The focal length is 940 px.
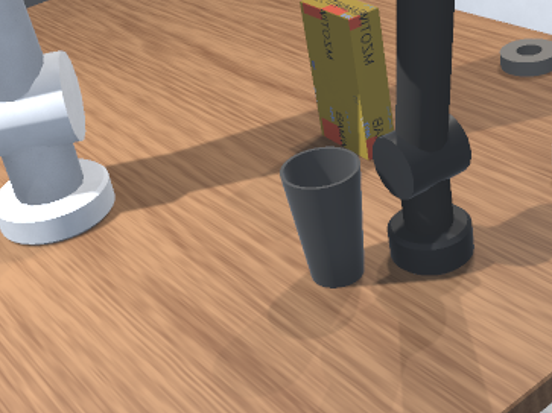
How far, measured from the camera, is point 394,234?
83.9 cm

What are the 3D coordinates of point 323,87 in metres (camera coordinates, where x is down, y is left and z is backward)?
(-0.133, -0.052, -1.039)

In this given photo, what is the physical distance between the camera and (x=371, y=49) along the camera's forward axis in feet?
3.169

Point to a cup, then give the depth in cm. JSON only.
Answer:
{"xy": [327, 213], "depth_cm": 79.4}

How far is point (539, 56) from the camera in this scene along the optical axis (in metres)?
1.124

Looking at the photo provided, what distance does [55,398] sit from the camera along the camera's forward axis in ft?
2.589

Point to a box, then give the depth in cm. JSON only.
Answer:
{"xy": [347, 70], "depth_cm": 97.9}

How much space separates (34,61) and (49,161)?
10.9 cm

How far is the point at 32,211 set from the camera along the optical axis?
0.985m

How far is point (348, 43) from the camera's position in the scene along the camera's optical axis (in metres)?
0.953

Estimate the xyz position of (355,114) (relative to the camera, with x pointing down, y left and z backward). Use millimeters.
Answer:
(-99, -85, -1005)

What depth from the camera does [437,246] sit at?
32.15 inches

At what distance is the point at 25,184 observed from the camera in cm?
98.3
